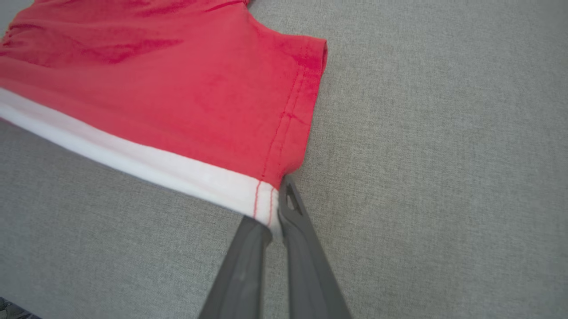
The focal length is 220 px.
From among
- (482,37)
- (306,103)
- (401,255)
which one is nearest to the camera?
(401,255)

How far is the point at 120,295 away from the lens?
0.130 m

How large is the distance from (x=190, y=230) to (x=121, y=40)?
15.7 cm

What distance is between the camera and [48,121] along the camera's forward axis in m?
0.134

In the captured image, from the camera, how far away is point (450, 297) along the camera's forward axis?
0.384ft

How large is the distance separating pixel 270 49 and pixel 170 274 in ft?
0.547

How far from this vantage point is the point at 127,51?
0.166 meters

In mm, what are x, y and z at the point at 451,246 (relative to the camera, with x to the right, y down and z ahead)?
(99, 52, 125)

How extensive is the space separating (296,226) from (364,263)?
79mm

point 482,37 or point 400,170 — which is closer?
point 400,170

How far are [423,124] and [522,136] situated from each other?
0.073m

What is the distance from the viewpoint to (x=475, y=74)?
0.165 m

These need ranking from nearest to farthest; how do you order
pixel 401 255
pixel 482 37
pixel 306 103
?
pixel 401 255, pixel 306 103, pixel 482 37

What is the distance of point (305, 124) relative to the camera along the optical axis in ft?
0.478

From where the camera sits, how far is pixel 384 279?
0.401 ft

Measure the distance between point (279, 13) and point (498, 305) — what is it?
259 millimetres

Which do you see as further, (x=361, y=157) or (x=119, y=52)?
(x=119, y=52)

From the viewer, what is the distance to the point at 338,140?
14.6 centimetres

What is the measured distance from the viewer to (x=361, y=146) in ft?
0.472

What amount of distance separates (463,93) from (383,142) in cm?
7.8

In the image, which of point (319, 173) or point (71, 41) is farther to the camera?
point (71, 41)

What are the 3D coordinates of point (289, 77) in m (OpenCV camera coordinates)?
(0.004, -0.058, 0.156)

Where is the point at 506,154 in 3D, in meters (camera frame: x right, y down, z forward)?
(0.150, -0.002, 0.140)
